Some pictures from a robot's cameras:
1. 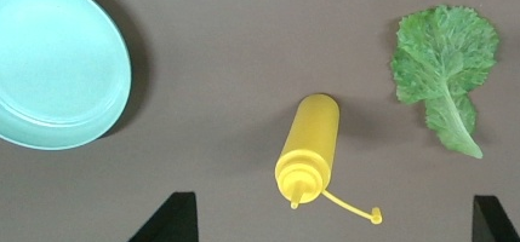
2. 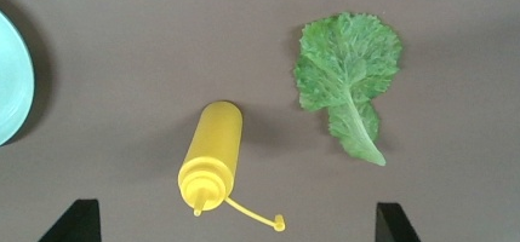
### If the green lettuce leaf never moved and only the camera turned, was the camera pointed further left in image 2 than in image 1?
no

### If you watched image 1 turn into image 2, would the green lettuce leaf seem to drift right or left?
left

